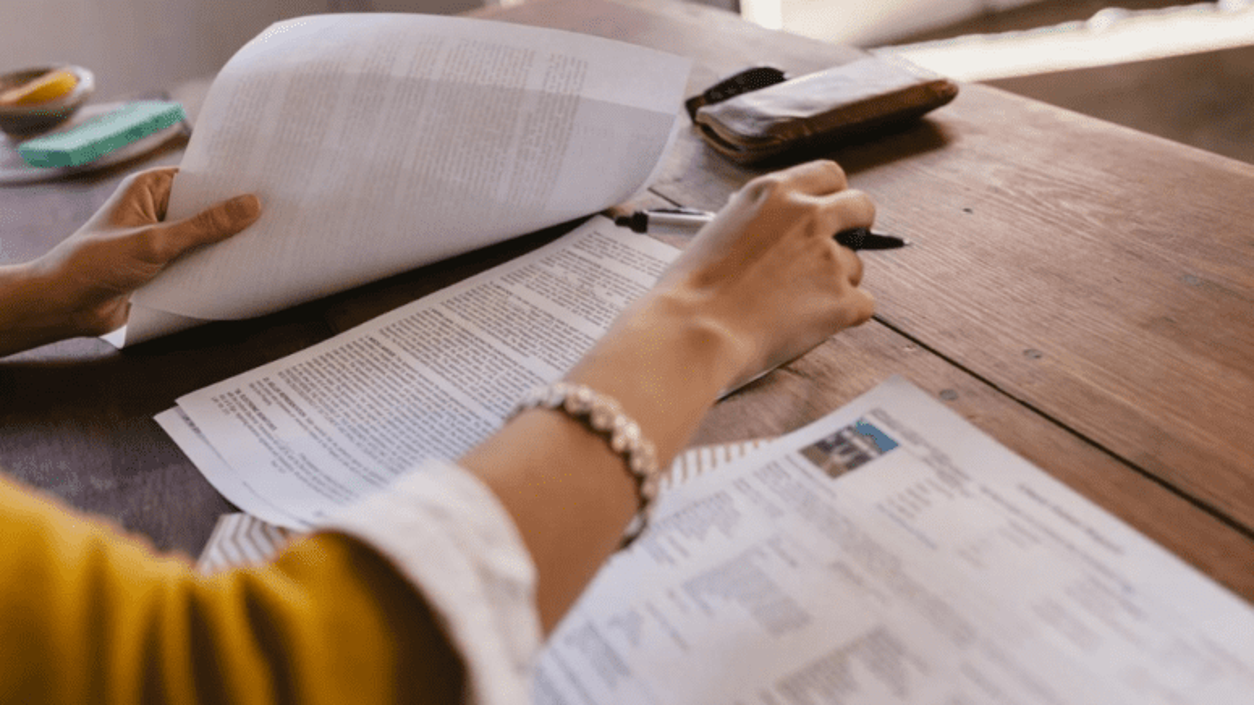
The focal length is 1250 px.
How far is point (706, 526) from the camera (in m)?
0.40
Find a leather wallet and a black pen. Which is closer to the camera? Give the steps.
Leather wallet: pixel (821, 109), depth ≈ 62.9 cm
Black pen: pixel (704, 215), depth ≈ 56.5 cm
Compare the depths: 56.5 < 62.9
Closer: black pen
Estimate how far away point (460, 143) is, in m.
0.57
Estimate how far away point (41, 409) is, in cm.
51.1
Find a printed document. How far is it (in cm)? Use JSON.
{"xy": [403, 154], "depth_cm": 56.3}
